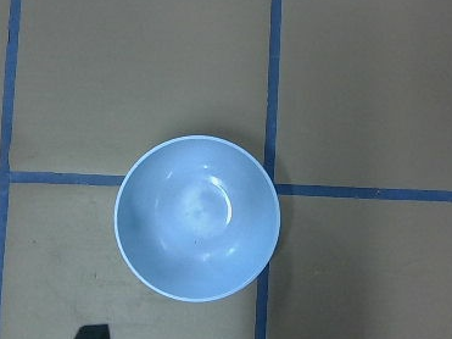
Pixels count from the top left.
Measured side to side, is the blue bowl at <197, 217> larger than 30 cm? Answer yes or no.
no
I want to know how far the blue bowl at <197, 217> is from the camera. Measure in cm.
50.5
